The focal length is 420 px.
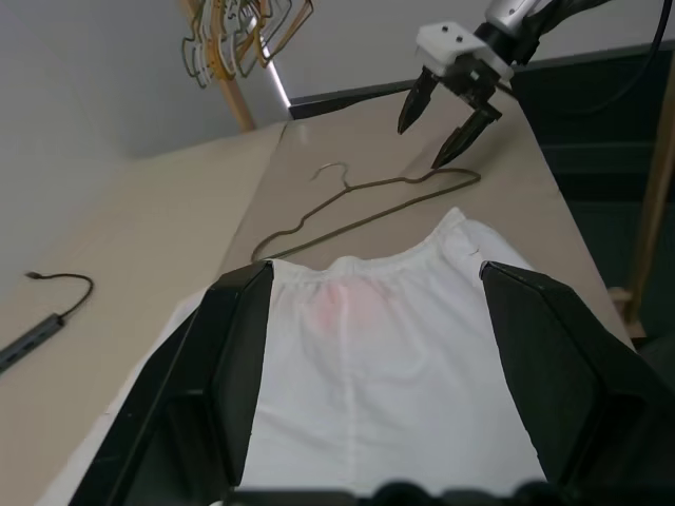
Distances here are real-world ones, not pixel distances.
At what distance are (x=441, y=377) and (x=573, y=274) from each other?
142 millimetres

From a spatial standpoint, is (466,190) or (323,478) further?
(466,190)

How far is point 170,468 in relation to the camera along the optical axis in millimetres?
61

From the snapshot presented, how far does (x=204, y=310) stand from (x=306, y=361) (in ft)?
0.949

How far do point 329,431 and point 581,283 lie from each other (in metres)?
0.229

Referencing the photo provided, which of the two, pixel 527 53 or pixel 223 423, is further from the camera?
pixel 527 53

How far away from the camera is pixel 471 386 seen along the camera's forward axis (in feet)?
0.967

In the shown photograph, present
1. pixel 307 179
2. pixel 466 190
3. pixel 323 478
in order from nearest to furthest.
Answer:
pixel 323 478
pixel 466 190
pixel 307 179

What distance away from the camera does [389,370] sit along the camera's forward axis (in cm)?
32.3

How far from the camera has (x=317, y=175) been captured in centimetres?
61.4

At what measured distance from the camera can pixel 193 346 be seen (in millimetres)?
67

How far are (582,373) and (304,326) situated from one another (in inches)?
12.80

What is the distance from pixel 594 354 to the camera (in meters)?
0.065

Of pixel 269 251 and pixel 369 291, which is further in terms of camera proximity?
pixel 269 251

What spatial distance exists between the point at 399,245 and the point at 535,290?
360mm

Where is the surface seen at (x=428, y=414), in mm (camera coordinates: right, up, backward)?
(64, -114, -290)

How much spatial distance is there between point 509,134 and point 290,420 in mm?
424

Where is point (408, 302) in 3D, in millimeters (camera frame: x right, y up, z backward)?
(63, -43, -365)

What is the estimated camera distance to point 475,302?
0.336 m

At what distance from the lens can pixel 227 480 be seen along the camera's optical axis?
0.234ft

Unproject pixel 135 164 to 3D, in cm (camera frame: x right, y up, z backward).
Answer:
(-45.5, 20.0, -93.4)

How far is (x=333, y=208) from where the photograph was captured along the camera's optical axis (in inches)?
20.93

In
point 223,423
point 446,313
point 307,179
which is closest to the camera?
point 223,423
